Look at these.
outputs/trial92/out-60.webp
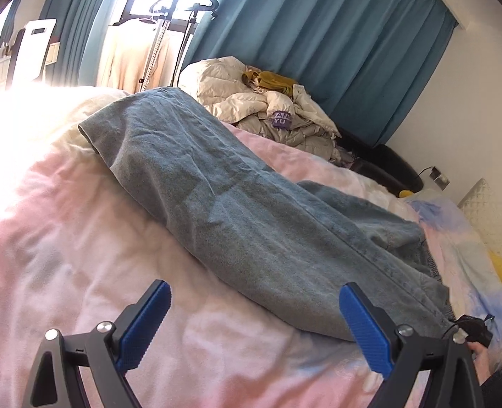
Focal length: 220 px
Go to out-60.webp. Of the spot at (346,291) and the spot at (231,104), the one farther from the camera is the spot at (231,104).
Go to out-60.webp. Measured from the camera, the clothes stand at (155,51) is 84.9 cm away.
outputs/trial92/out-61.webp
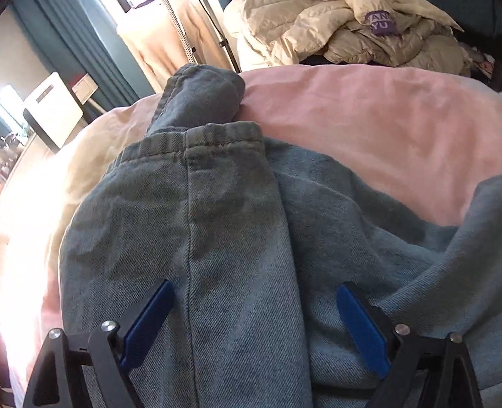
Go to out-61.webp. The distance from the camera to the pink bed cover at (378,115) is 15.2 cm.
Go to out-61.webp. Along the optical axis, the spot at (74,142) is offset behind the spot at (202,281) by 20.1 cm.
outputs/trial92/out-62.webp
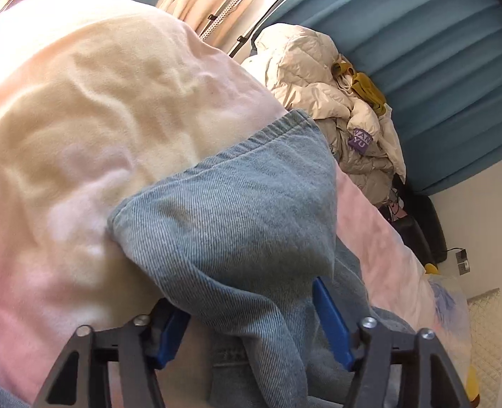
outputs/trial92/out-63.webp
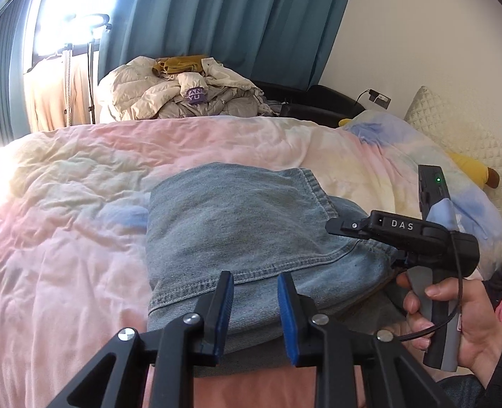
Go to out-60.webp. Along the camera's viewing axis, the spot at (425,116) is 124.1 cm out.
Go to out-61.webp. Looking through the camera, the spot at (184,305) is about 9.4 cm away.
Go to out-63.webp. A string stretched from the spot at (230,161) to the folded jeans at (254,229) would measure 25.9 cm.
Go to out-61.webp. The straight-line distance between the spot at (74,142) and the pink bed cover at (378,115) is 46.6 cm.
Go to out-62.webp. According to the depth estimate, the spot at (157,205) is 9.0 cm from the camera.
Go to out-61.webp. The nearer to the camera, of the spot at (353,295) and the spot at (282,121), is the spot at (353,295).
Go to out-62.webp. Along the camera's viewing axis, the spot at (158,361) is 5.7 cm out.
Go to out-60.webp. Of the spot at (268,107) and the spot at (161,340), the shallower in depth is the spot at (161,340).
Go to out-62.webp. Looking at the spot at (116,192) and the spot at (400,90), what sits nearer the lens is the spot at (116,192).
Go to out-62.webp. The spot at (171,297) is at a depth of 7.5 cm.
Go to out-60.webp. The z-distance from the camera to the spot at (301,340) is 19.9 cm.
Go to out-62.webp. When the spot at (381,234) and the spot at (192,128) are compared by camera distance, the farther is the spot at (381,234).
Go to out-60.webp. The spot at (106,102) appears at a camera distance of 33.0 cm.
